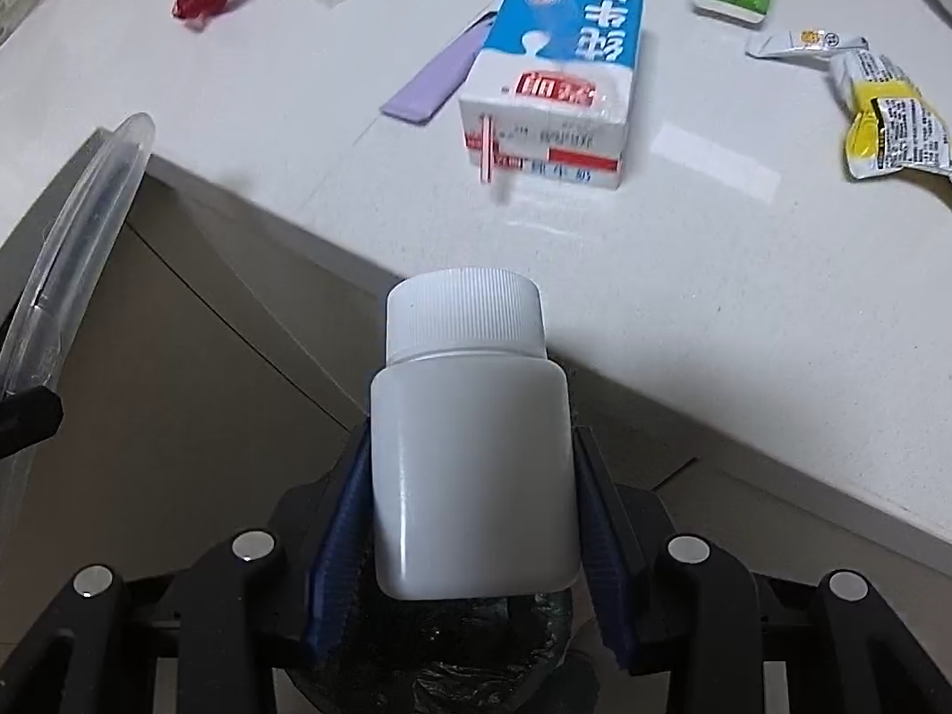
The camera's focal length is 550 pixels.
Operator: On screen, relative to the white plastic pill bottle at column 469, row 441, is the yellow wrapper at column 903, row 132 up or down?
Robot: up
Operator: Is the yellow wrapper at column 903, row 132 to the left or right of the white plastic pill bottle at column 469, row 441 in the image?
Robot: right
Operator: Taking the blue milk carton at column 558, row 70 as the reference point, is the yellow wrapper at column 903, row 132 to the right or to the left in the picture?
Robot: right
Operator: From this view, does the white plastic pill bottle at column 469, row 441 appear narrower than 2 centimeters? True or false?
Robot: False.
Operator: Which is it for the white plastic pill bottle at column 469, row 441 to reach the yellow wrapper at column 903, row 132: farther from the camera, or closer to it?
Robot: farther
